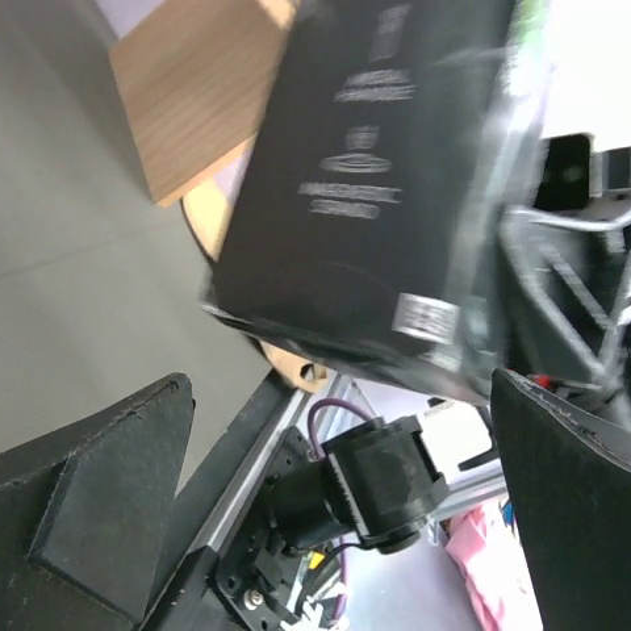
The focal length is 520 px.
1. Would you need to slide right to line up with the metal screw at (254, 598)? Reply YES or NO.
NO
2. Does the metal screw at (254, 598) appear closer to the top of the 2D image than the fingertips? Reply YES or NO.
NO
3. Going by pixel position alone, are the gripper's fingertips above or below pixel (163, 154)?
below
